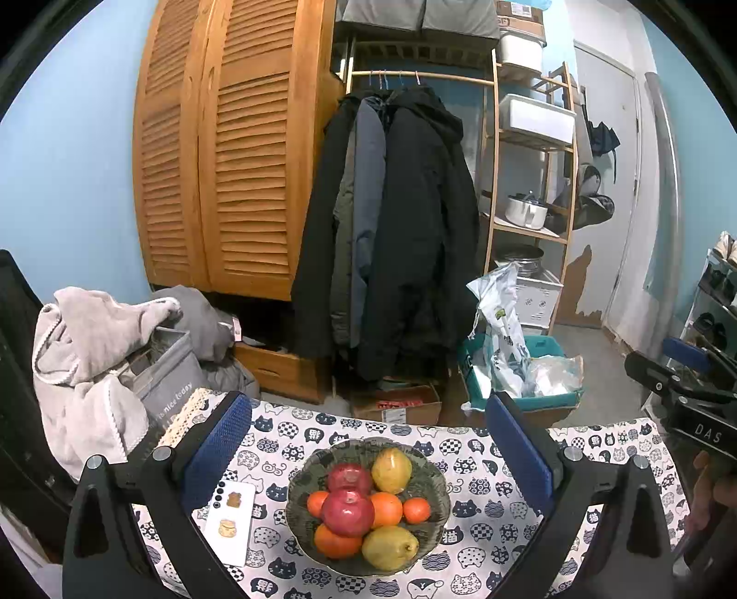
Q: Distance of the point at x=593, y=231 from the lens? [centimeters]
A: 132.9
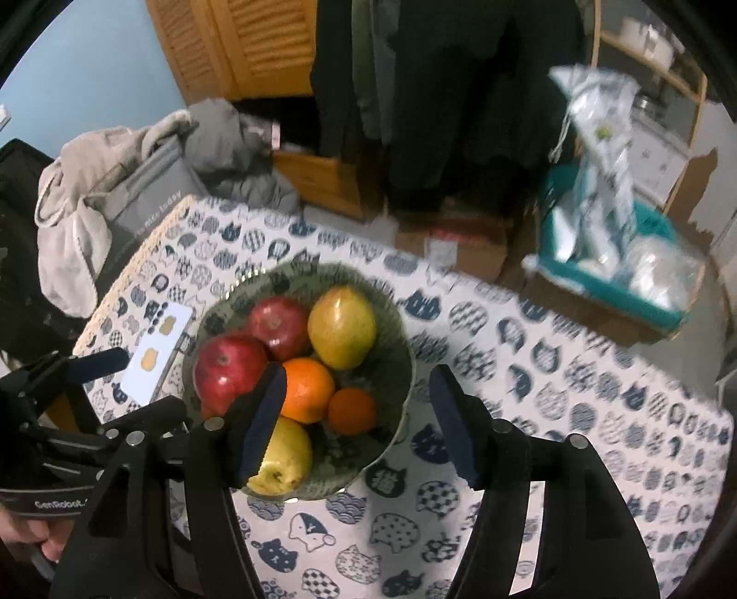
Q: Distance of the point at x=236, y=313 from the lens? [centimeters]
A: 34.0
